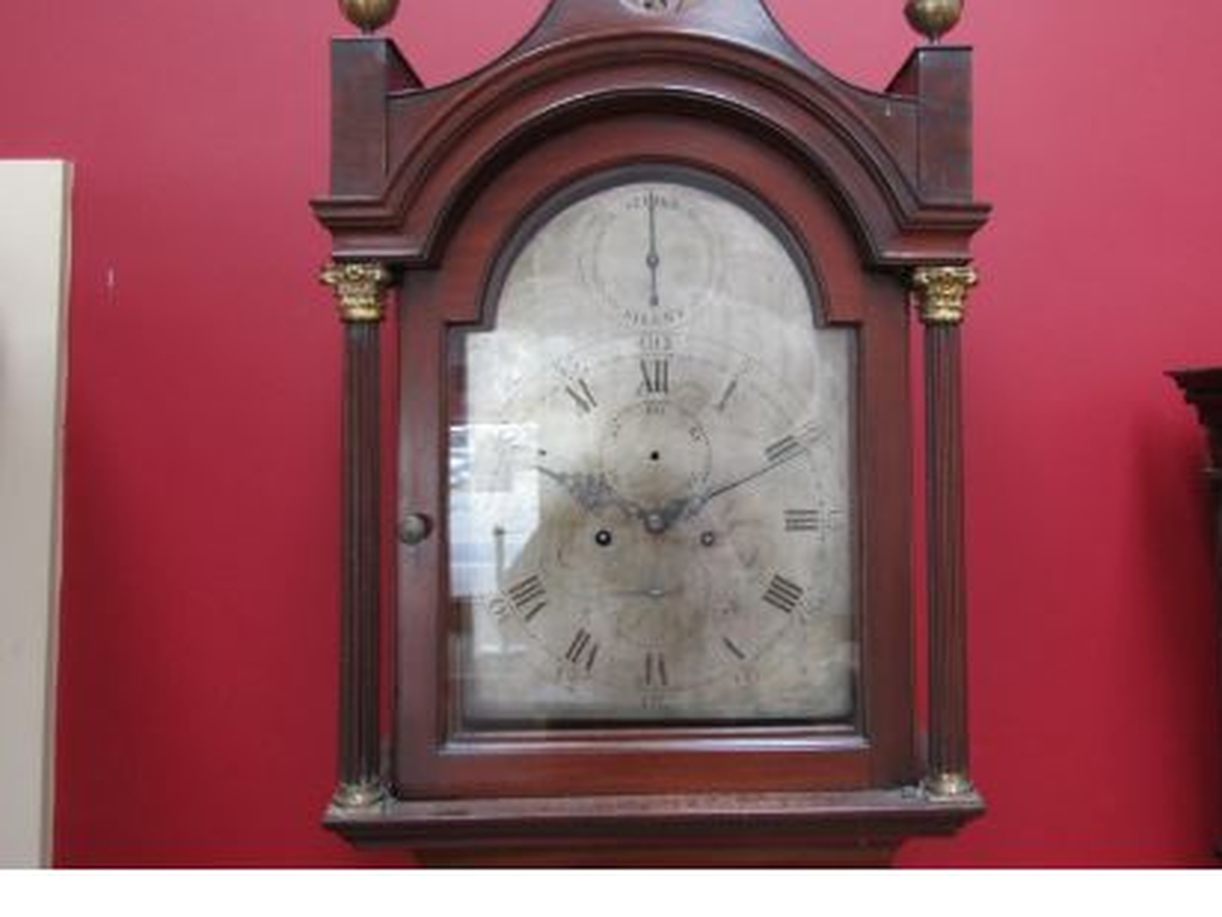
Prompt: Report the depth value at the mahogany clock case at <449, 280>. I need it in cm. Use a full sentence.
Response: The depth of the mahogany clock case at <449, 280> is 113.3 cm.

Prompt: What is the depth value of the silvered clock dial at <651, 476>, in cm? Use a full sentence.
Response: From the lens, the silvered clock dial at <651, 476> is about 114.3 cm away.

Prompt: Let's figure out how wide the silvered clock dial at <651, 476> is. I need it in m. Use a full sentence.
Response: The physical width of the silvered clock dial at <651, 476> comes out to 0.301 m.

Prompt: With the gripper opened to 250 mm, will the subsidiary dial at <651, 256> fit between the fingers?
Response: Yep

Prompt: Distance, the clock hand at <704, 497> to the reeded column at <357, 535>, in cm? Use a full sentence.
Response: Measured point to point, the clock hand at <704, 497> and the reeded column at <357, 535> are 25.8 cm apart.

